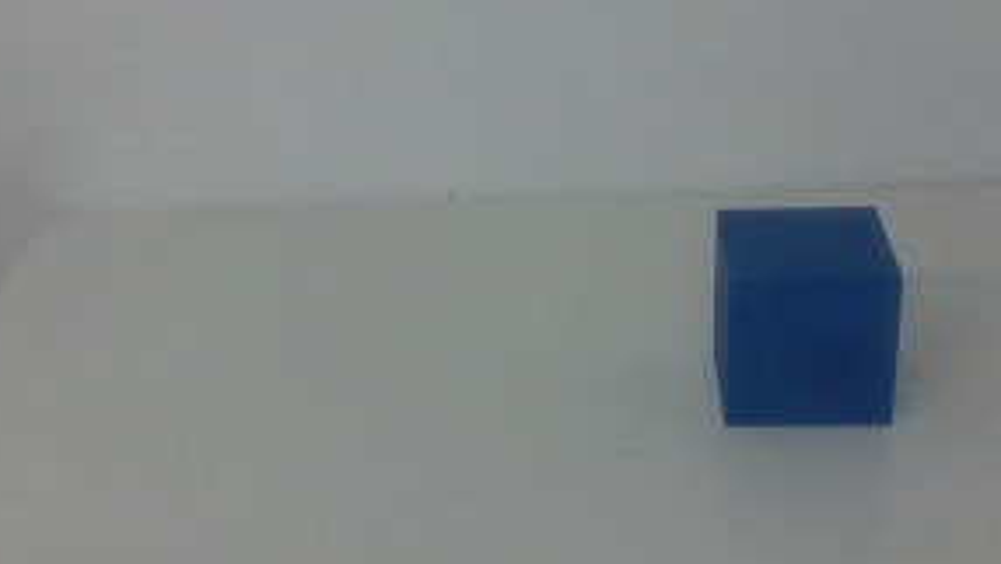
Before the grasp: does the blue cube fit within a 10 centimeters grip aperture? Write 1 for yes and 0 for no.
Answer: 1
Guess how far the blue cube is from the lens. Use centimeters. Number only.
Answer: 46.4
